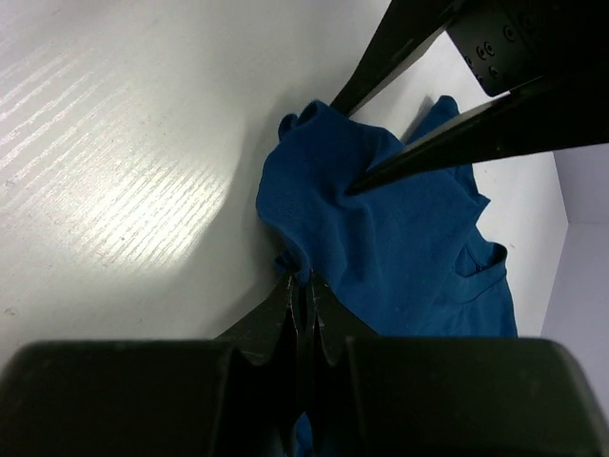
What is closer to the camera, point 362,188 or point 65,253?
point 65,253

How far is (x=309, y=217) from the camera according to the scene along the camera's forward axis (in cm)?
17.3

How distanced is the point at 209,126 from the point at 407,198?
0.132 m

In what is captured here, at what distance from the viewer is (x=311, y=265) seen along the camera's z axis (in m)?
0.168

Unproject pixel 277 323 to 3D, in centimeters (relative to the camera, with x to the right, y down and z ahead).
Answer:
(-0.6, 2.3, 9.0)

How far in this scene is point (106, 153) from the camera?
0.122 meters

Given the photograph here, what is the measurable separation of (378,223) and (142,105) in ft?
0.436

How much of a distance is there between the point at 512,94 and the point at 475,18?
0.148 ft

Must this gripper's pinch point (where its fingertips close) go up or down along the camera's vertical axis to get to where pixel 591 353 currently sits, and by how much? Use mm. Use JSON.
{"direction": "down", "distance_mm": 147}

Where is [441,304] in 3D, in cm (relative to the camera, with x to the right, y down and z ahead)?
(10.5, 5.8, 28.1)

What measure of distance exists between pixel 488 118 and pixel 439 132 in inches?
1.00

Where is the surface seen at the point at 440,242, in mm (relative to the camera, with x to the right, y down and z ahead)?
(91, 10, 245)

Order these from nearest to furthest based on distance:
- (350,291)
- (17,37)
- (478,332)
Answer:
(17,37)
(350,291)
(478,332)

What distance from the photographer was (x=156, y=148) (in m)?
0.134

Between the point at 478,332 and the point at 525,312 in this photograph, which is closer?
the point at 478,332

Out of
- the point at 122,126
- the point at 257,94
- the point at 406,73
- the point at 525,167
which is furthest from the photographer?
the point at 525,167

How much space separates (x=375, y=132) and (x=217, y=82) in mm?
82

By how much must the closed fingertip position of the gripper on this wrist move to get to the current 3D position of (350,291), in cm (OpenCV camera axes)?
(2.5, 1.1, 3.8)

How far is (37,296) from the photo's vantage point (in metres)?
0.111

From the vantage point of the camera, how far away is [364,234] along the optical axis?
0.622 ft

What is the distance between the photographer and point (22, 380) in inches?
1.24

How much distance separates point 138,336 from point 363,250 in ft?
0.358

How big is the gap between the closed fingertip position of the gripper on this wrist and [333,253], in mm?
31

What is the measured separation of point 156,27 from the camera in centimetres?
13.2

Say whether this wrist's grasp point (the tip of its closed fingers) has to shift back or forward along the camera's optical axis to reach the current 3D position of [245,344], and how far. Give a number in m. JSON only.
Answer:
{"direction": "back", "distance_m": 0.072}

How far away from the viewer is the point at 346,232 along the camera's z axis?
0.187m

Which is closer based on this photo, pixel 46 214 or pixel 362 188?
pixel 46 214
